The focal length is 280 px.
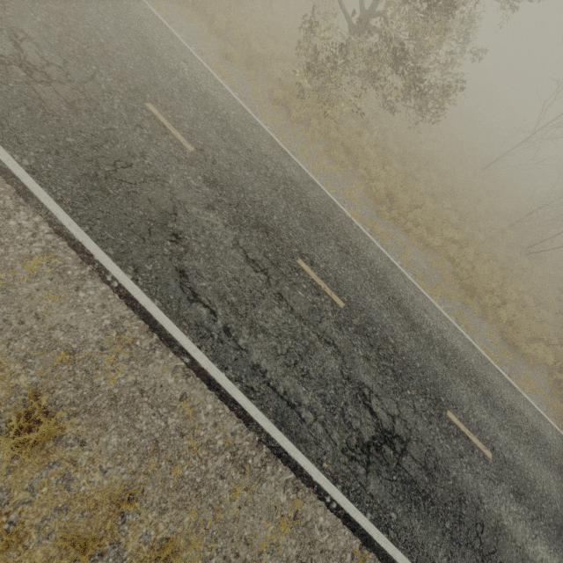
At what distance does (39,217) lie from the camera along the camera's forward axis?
17.2 feet

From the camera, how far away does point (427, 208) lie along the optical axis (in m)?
13.8

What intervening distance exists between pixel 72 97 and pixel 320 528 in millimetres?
10507

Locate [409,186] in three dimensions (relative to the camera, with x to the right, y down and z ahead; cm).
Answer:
(607, -453, 1335)

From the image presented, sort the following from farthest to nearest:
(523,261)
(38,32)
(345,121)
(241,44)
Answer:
(523,261) > (345,121) > (241,44) > (38,32)

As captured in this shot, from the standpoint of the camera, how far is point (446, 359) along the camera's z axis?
8828 millimetres

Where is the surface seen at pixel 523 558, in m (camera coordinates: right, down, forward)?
(5.82, 6.65, 6.76)

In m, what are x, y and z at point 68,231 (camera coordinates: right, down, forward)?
(-4.00, -0.93, 5.28)

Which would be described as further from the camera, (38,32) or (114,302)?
(38,32)

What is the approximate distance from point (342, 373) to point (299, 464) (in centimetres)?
214

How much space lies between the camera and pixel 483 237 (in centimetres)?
1542

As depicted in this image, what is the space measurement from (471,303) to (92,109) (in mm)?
13843

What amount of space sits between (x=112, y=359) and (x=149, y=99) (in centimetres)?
697

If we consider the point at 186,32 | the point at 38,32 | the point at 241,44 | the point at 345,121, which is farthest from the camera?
the point at 345,121

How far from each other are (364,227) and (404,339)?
4.35 metres

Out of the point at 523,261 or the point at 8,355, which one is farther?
the point at 523,261

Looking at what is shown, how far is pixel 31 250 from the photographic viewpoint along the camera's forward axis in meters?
4.96

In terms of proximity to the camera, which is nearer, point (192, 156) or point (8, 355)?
point (8, 355)

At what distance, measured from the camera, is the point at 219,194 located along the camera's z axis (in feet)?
24.1

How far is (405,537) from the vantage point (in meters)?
5.68
